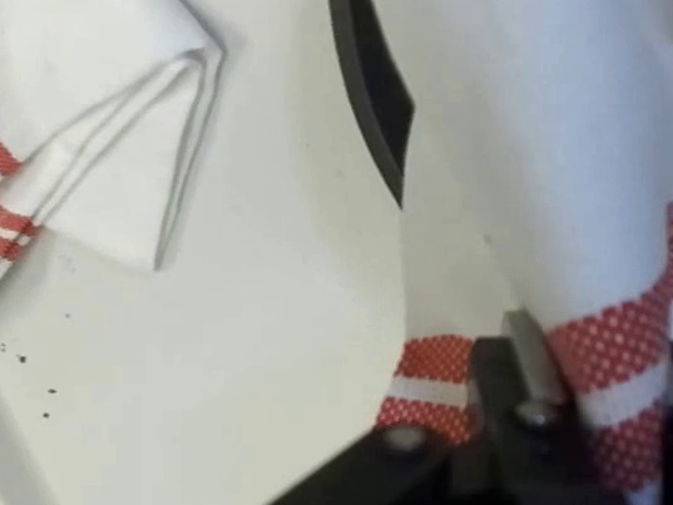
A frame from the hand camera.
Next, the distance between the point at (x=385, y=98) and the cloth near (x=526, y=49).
8.2 in
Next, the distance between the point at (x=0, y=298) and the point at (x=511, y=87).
15.9 in
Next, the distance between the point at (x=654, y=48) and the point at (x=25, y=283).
15.4 in
